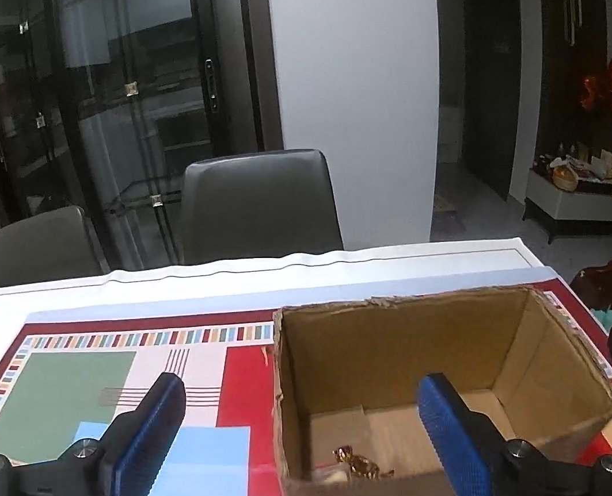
please estimate depth for the open cardboard box at (x=560, y=370)
(Unit: cm) Return JSON.
Answer: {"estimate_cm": 22.8}
Between the spot at pixel (x=92, y=17) and the spot at pixel (x=227, y=356), which is nearer the lens? Return JSON.
Answer: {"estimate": "spot at pixel (x=227, y=356)"}
Between the spot at pixel (x=247, y=385) and the spot at pixel (x=455, y=8), which is nearer the lens? Return JSON.
Answer: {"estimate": "spot at pixel (x=247, y=385)"}
